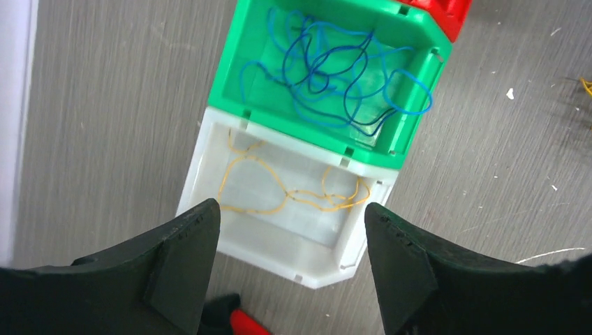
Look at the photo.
* **the spot at (x=267, y=300) depth from viewpoint (cm):** 36
* **the spot at (x=89, y=185) z-depth (cm):** 37
* **the spot at (x=560, y=206) observed depth (cm):** 31
* **depth of the spot at (x=347, y=185) (cm):** 33
